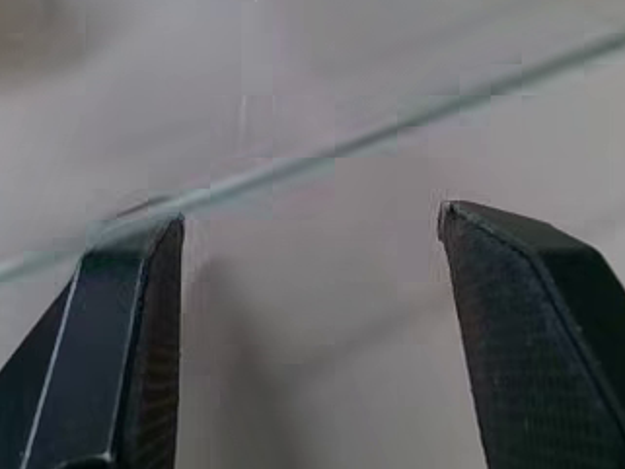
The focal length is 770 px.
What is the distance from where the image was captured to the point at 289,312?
0.109m

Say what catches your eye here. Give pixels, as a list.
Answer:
- flat glass door (172,14)

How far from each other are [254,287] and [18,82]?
53 mm

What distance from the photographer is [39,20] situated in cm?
12.9

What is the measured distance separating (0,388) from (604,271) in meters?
0.057

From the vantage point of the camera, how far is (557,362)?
72 mm

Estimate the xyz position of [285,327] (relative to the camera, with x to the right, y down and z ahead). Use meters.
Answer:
(-0.004, 0.013, 0.108)

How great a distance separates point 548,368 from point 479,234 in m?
0.020

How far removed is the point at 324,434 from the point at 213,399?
15 mm

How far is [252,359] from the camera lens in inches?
4.17

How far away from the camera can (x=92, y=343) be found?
0.067 metres

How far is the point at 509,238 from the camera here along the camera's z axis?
0.083 m

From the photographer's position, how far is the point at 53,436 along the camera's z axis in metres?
0.060

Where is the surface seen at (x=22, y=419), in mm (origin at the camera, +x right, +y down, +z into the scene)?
(-24, 15, 62)

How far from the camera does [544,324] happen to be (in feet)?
0.244
